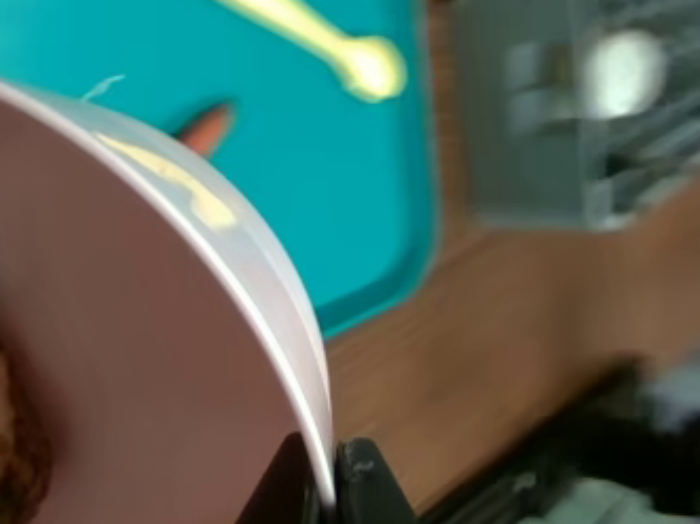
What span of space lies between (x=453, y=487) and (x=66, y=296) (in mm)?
475

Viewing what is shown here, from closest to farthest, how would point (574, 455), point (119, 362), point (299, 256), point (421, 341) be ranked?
point (119, 362)
point (299, 256)
point (421, 341)
point (574, 455)

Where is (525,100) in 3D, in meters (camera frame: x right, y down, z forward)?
(0.117, -0.108, 0.457)

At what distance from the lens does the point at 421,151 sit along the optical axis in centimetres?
45.5

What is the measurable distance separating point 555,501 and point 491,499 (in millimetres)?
86

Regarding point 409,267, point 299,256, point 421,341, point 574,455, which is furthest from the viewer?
point 574,455

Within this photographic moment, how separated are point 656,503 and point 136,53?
52.4 cm

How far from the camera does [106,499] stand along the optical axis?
13.8cm

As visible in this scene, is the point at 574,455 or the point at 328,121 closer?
the point at 328,121

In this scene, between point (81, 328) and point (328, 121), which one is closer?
point (81, 328)

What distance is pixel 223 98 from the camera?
1.162 ft

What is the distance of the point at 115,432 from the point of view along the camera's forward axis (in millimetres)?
136

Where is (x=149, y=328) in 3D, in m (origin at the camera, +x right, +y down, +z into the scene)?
(-0.037, 0.012, 0.126)

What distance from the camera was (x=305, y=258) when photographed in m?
0.410

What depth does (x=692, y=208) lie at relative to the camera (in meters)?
0.846

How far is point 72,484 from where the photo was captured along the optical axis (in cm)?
14.1

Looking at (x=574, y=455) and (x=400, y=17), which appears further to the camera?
(x=574, y=455)

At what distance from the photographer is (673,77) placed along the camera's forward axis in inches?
27.52

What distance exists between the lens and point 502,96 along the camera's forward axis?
1.530ft

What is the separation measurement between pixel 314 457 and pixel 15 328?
85 millimetres

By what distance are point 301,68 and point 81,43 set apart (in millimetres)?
130

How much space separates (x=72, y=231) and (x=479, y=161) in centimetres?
40.8

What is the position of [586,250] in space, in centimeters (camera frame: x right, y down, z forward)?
(22.6, -1.2, 66.4)
